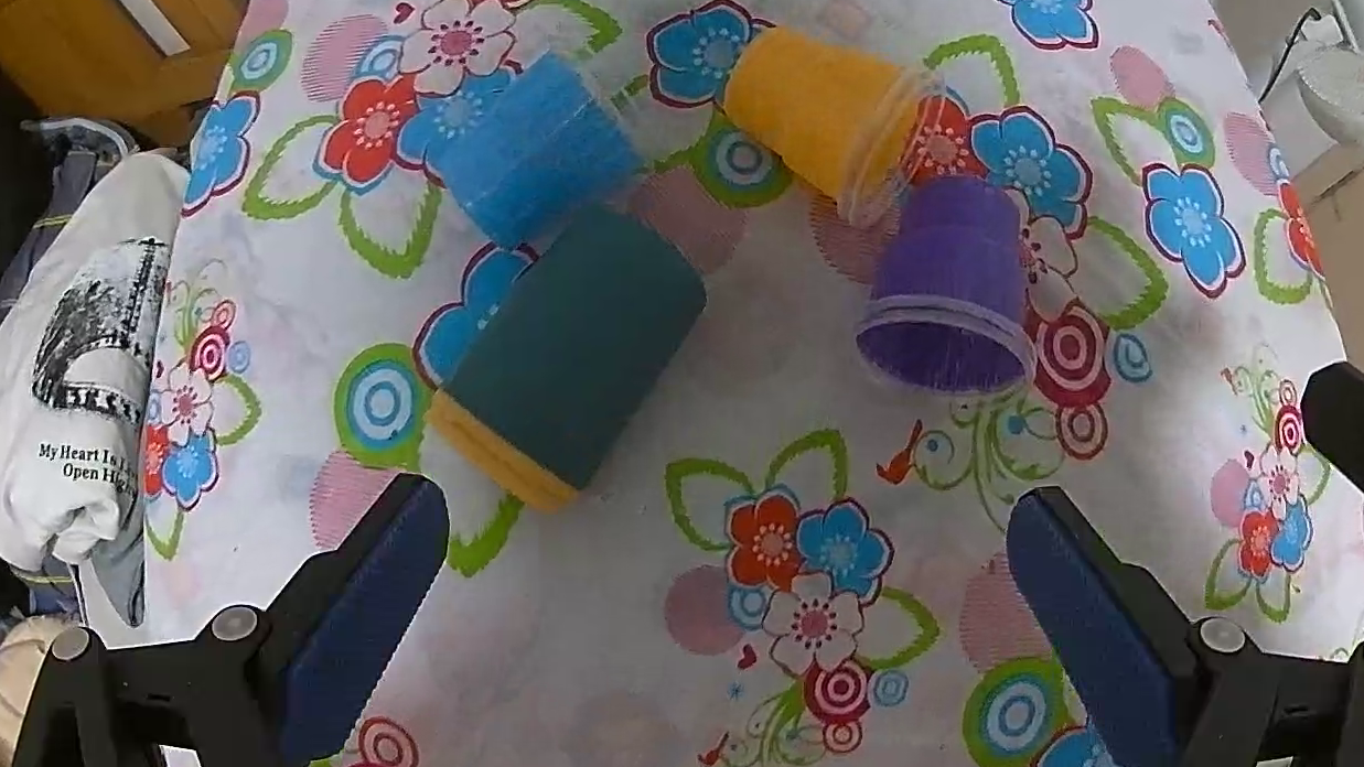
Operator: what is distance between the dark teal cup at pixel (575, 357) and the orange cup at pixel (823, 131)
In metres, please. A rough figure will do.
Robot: My estimate is 0.13 m.
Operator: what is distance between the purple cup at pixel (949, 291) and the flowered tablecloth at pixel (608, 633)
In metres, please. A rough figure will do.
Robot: My estimate is 0.19 m.
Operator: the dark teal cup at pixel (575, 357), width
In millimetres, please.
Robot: I'd put it at 66 mm.
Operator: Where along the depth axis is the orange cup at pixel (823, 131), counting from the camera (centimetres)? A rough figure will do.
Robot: I'd say 27 cm.
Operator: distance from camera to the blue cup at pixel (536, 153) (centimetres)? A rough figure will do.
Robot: 26 cm, roughly.
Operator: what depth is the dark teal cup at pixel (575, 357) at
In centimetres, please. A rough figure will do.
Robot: 24 cm, roughly.
